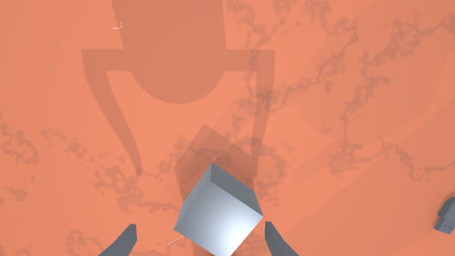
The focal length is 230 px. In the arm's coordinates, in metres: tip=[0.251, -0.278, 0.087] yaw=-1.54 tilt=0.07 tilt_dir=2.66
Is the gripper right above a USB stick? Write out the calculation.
USB stick: pixel (452, 214)
Going straight down, the gripper lands at: (204, 203)
Error right in the image ~ 0.209 m
Error up in the image ~ -0.007 m
Image right, in the arm's axes = (cos(yaw), sin(yaw)) = (cos(-1.54), sin(-1.54)) = (0.031, -1.000)
Image up, in the arm's axes = (-sin(yaw), cos(yaw)) = (1.000, 0.031)
Move = error right * image right + error up * image up = 0.209 * (0.031, -1.000) + (-0.007) * (1.000, 0.031) = (-0.001, -0.209) m
New position = tip + move = (0.251, -0.278) + (-0.001, -0.209) = (0.250, -0.487) m
Length of the move = sqrt((-0.001)**2 + (-0.209)**2) = 0.209 m
Lined up (within 0.02 m)? 0.209 >= 0.02, so no
